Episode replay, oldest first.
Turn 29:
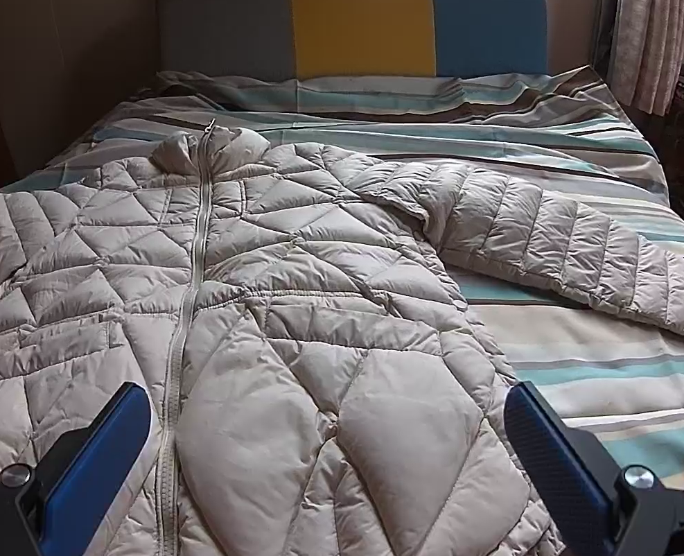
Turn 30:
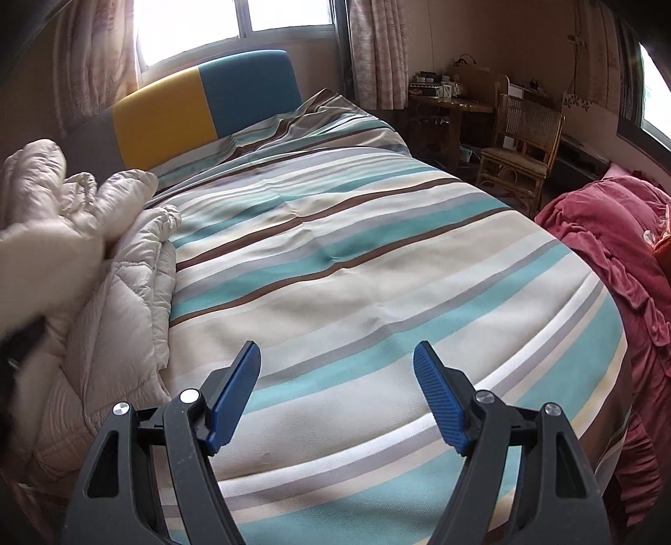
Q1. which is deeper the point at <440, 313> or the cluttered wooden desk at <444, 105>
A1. cluttered wooden desk at <444, 105>

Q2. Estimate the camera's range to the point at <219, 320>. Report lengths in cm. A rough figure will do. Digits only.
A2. 19

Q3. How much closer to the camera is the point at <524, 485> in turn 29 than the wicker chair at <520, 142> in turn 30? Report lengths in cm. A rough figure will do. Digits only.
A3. 87

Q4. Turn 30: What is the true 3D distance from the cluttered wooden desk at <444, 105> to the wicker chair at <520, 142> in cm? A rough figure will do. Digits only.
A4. 57

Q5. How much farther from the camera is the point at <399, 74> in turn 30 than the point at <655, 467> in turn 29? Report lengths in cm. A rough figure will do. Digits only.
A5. 72

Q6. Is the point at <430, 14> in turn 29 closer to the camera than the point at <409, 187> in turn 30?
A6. nope

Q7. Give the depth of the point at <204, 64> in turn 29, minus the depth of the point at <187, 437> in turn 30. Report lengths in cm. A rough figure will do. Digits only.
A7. 95

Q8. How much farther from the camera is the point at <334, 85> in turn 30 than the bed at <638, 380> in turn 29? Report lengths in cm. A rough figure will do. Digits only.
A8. 78

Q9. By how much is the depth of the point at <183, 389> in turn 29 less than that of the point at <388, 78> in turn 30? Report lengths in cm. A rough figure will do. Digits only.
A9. 69

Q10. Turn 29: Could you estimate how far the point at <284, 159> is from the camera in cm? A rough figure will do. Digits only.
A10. 56

